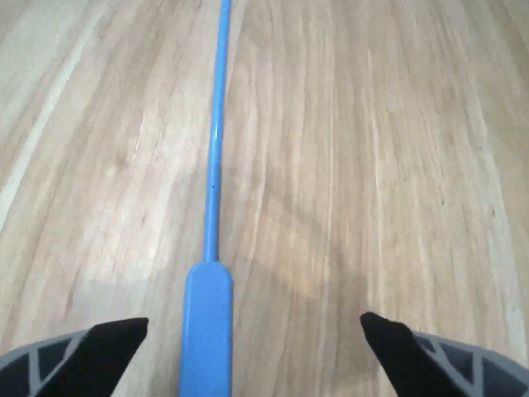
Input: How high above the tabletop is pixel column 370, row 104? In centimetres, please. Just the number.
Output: 0.0
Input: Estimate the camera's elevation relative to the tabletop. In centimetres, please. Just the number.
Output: 16.7
